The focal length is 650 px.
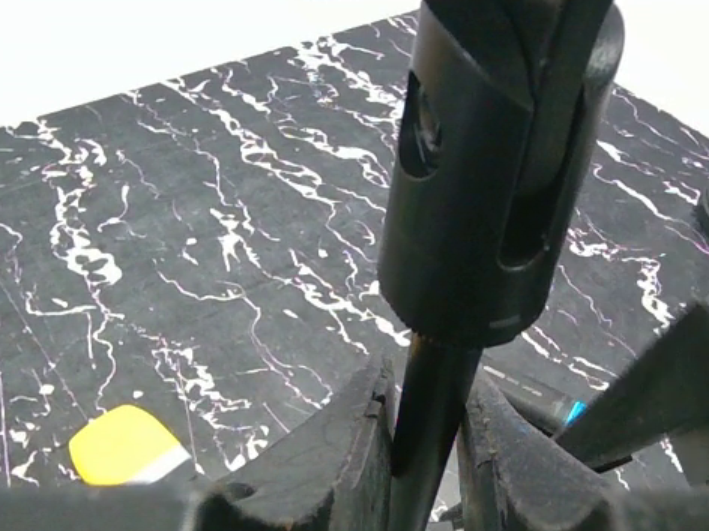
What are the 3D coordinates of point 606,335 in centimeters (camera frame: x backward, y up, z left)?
(-42.7, -4.8, -17.3)

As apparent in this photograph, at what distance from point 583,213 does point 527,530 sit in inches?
19.39

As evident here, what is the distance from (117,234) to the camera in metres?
0.469

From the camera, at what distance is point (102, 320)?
1.364 feet

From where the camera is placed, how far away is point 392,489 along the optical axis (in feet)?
0.409

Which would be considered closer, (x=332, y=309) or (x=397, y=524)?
(x=397, y=524)

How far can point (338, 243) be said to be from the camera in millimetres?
475

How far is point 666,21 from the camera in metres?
0.653

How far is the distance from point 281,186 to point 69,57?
215mm

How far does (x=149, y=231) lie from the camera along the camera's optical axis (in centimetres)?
47.3

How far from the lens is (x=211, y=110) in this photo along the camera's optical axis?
0.582 m

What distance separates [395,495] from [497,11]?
9.1 cm

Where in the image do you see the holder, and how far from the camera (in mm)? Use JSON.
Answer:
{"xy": [493, 185], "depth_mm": 79}

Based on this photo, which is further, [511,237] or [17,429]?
[17,429]

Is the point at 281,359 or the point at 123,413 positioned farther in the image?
the point at 281,359

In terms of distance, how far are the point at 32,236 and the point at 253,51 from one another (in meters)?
0.295

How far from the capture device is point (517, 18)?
0.243 ft

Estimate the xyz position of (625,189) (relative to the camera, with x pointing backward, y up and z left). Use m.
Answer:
(-0.543, 0.066, -0.236)
